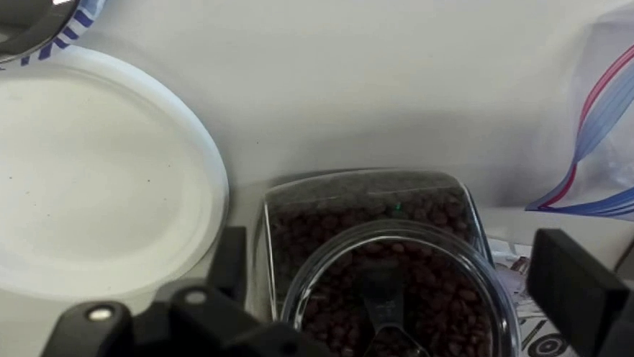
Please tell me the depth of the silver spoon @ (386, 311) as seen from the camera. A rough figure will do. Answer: Maybe 30 centimetres.
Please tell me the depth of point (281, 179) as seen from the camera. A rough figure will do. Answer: Maybe 39 centimetres.
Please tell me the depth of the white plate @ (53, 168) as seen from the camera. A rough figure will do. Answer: Maybe 36 centimetres.
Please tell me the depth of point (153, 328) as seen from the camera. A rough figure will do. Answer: Maybe 11 centimetres.
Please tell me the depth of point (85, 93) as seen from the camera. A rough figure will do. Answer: Maybe 33 centimetres.
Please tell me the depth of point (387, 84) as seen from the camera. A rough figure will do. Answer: Maybe 36 centimetres.
